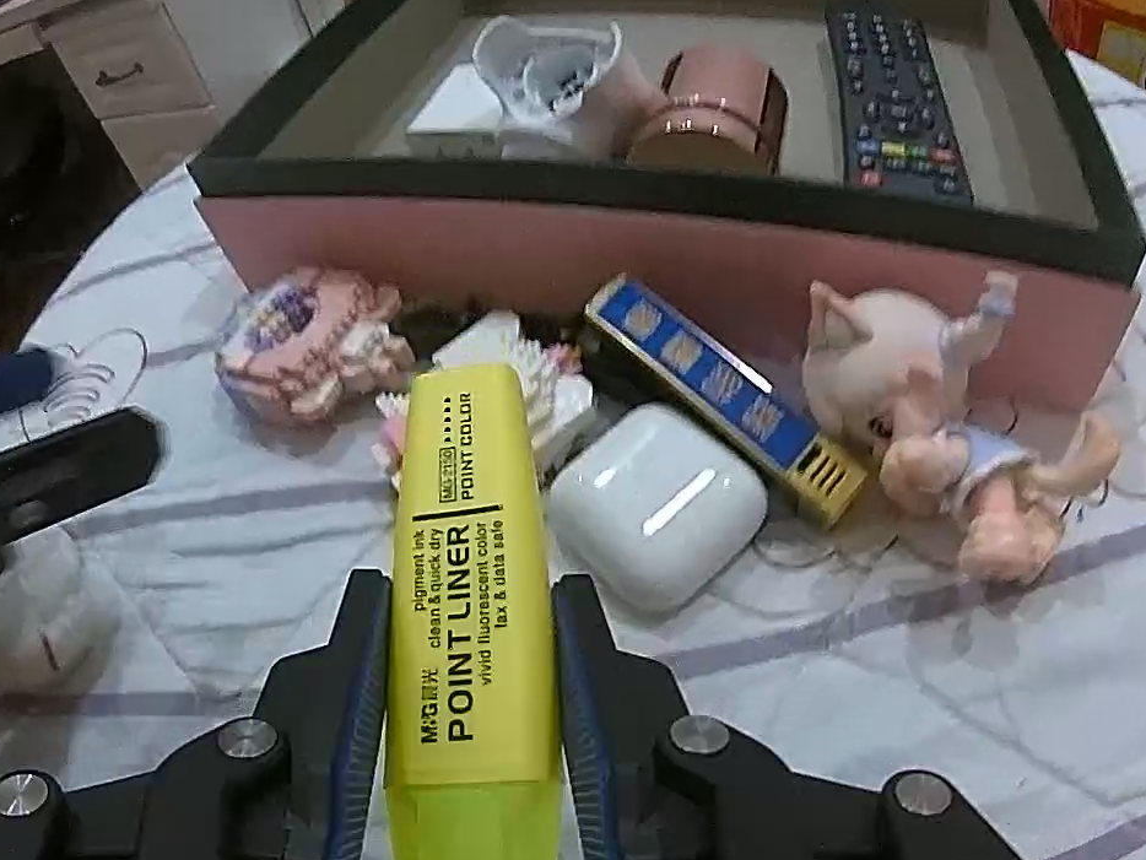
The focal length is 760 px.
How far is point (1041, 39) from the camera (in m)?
0.182
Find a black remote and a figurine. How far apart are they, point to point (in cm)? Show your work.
Black remote: at (898, 140), depth ≈ 21.4 cm
Figurine: at (306, 345), depth ≈ 20.8 cm
Offset in the image plane ≈ 20.4 cm
Depth offset = 21.4 - 20.8 = 0.6 cm
Distance = √(offset in the image plane² + depth offset²) = √(20.4² + 0.6²) = 20.4 cm
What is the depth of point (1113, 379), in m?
0.156
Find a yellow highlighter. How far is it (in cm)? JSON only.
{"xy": [469, 710], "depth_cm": 10.0}
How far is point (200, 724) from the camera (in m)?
0.167
